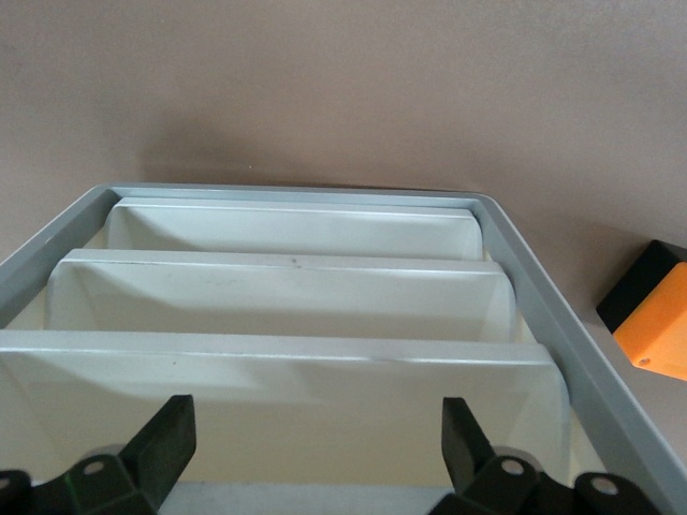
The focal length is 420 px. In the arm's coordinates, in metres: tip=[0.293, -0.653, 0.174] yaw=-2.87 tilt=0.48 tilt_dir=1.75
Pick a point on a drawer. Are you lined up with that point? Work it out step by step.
Drawer: at (279, 370)
Spot straight below the gripper: (325, 374)
Offset right in the picture ≈ -0.020 m
Offset up in the picture ≈ 0.002 m
Picture right, in the arm's axes = (cos(yaw), sin(yaw)) = (cos(-2.87), sin(-2.87)) = (-0.963, -0.268)
Picture up, in the arm's axes = (-sin(yaw), cos(yaw)) = (0.268, -0.963)
Move = offset right × picture right + offset up × picture up = -0.020 × (-0.963, -0.268) + 0.002 × (0.268, -0.963) = (0.020, 0.003) m
New position = tip + move = (0.293, -0.653) + (0.020, 0.003) = (0.313, -0.650) m
Length of the move = √(0.020² + 0.003²) = 0.02022 m
Lined up (within 0.02 m)? 0.02022 ≥ 0.02, so no
